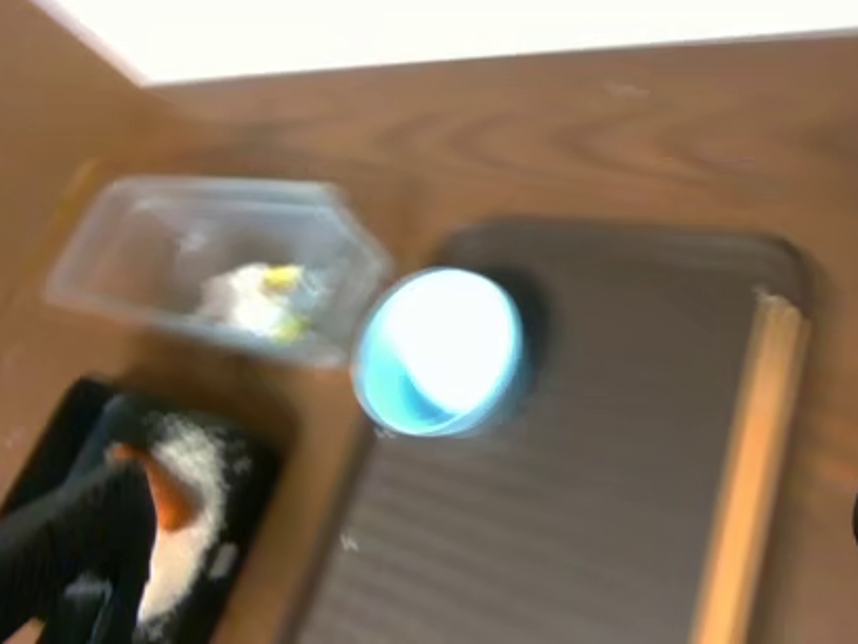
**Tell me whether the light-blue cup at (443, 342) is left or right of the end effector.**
Left.

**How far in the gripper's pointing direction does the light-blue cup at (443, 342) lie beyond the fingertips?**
Approx. 36.9 cm.

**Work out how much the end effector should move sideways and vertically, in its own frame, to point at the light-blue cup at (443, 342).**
Left: 5.2 cm / down: 19.5 cm.

